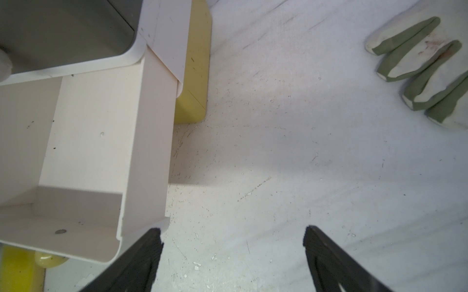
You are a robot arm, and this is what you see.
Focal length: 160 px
(1) How far do I shift left or right to line up with the glove located at column 423, row 39? Don't use digits.
Solution: right: ten inches
(2) How far forward until the jaws are level with the glove located at column 423, row 39? Don't use digits.
Solution: seven inches
(3) What vertical correction in the tool frame aligns the tool tip with the glove located at column 423, row 39? Don't use digits.
Solution: up: four inches
